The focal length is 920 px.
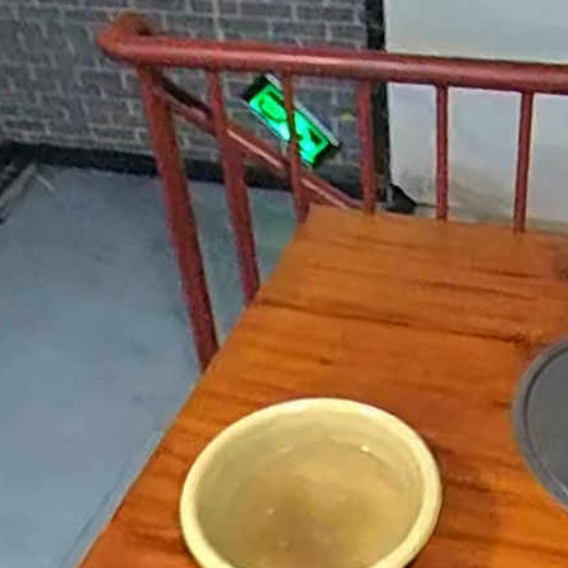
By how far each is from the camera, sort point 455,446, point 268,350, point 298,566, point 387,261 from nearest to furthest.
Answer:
point 298,566 → point 455,446 → point 268,350 → point 387,261

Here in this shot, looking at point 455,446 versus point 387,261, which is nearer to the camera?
point 455,446

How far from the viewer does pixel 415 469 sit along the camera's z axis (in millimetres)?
1006

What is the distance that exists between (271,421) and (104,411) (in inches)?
61.37

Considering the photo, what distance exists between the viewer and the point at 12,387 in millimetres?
2732

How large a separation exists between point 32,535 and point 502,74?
149.8 centimetres

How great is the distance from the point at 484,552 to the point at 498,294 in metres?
0.512

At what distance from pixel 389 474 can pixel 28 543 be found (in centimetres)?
145.4

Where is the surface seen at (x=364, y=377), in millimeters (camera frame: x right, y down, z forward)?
(111, 128, 1256)

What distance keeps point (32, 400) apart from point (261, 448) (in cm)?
174.1

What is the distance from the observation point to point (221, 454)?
1031 mm

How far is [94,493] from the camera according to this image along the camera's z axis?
227.8 cm

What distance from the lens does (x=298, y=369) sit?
1291 mm

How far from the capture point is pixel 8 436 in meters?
2.567

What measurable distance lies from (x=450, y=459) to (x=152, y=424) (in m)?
1.467

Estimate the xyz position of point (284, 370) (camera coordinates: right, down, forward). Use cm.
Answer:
(0.2, 12.1, 129.0)

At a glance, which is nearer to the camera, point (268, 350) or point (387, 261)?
point (268, 350)

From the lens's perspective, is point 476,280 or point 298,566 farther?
point 476,280

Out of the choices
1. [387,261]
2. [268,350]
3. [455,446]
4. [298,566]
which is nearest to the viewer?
[298,566]

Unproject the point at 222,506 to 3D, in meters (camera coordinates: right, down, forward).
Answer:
(-0.065, 0.241, 1.007)

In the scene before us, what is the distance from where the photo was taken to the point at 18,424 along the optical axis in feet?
8.535

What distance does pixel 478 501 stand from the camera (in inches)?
40.48

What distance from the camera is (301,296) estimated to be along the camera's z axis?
1.438 m
